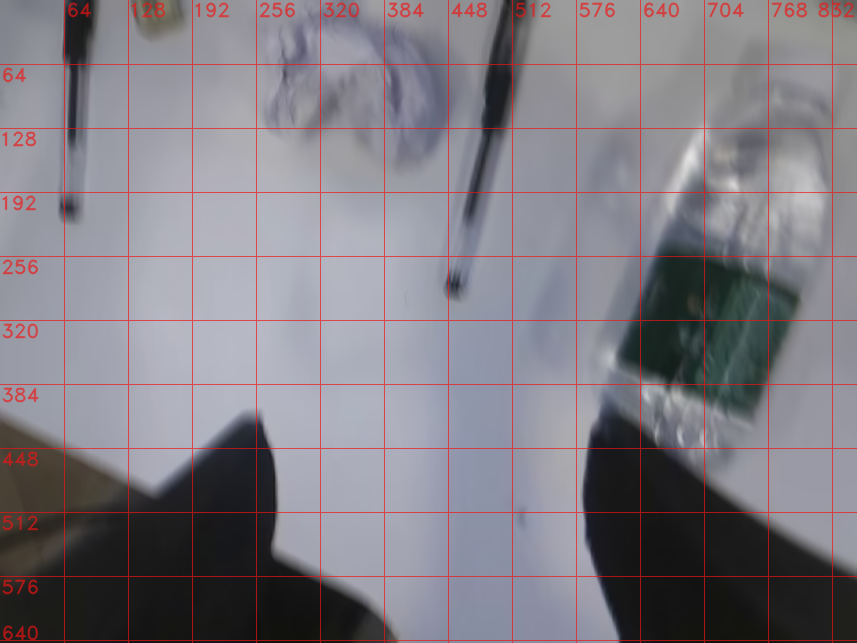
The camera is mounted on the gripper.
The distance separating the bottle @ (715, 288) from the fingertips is 7.2 inches.
